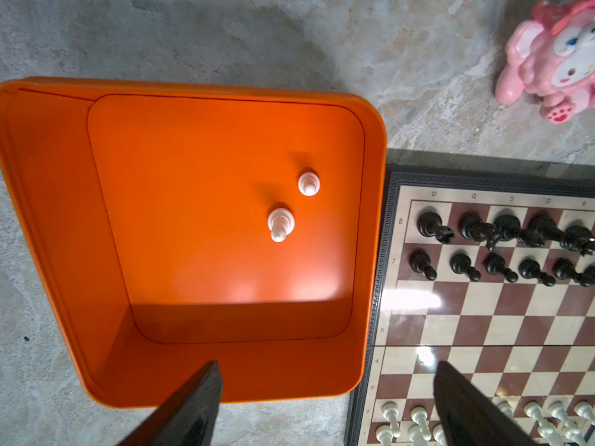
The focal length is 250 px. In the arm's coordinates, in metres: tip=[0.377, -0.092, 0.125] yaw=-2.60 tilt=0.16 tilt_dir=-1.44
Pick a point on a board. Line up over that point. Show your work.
Board: at (541, 344)
Spot straight below the gripper: (315, 250)
Gap right in the picture ≈ 0.214 m
Gap up in the picture ≈ -0.095 m
Picture right, in the arm's axes = (cos(yaw), sin(yaw)) = (cos(-2.60), sin(-2.60)) = (-0.857, -0.516)
Picture up, in the arm's axes = (-sin(yaw), cos(yaw)) = (0.516, -0.857)
Move = gap right × picture right + gap up × picture up = 0.214 × (-0.857, -0.516) + (-0.095) × (0.516, -0.857) = (-0.232, -0.029) m
Target = tip + move = (0.377, -0.092) + (-0.232, -0.029) = (0.145, -0.121) m
Length of the move = √((-0.232)² + (-0.029)²) = 0.234 m
Lined up before the move (within 0.02 m)? 0.234 ≥ 0.02, so no
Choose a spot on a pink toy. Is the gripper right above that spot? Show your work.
Pink toy: at (563, 47)
Spot straight below the gripper: (315, 250)
Gap right in the picture ≈ 0.138 m
Gap up in the picture ≈ 0.123 m
Picture right, in the arm's axes = (cos(yaw), sin(yaw)) = (cos(-2.60), sin(-2.60)) = (-0.857, -0.516)
Picture up, in the arm's axes = (-sin(yaw), cos(yaw)) = (0.516, -0.857)
Move = gap right × picture right + gap up × picture up = 0.138 × (-0.857, -0.516) + 0.123 × (0.516, -0.857) = (-0.055, -0.177) m
Target = tip + move = (0.377, -0.092) + (-0.055, -0.177) = (0.322, -0.269) m
Length of the move = √((-0.055)² + (-0.177)²) = 0.185 m
Lined up (within 0.02 m)? 0.185 ≥ 0.02, so no
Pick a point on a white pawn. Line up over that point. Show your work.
White pawn: at (583, 409)
Spot straight below the gripper: (315, 250)
Gap right in the picture ≈ 0.282 m
Gap up in the picture ≈ -0.175 m
Picture right, in the arm's axes = (cos(yaw), sin(yaw)) = (cos(-2.60), sin(-2.60)) = (-0.857, -0.516)
Picture up, in the arm's axes = (-sin(yaw), cos(yaw)) = (0.516, -0.857)
Move = gap right × picture right + gap up × picture up = 0.282 × (-0.857, -0.516) + (-0.175) × (0.516, -0.857) = (-0.332, 0.004) m
Target = tip + move = (0.377, -0.092) + (-0.332, 0.004) = (0.045, -0.088) m
Length of the move = √((-0.332)² + 0.004²) = 0.332 m
Lined up before the move (within 0.02 m)? 0.332 ≥ 0.02, so no
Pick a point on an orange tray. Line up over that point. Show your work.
Orange tray: at (150, 174)
Spot straight below the gripper: (315, 250)
Gap right in the picture ≈ -0.113 m
Gap up in the picture ≈ 0.057 m
Picture right, in the arm's axes = (cos(yaw), sin(yaw)) = (cos(-2.60), sin(-2.60)) = (-0.857, -0.516)
Picture up, in the arm's axes = (-sin(yaw), cos(yaw)) = (0.516, -0.857)
Move = gap right × picture right + gap up × picture up = -0.113 × (-0.857, -0.516) + 0.057 × (0.516, -0.857) = (0.126, 0.009) m
Target = tip + move = (0.377, -0.092) + (0.126, 0.009) = (0.503, -0.083) m
Length of the move = √(0.126² + 0.009²) = 0.126 m
Lined up before the move (within 0.02 m)? 0.126 ≥ 0.02, so no
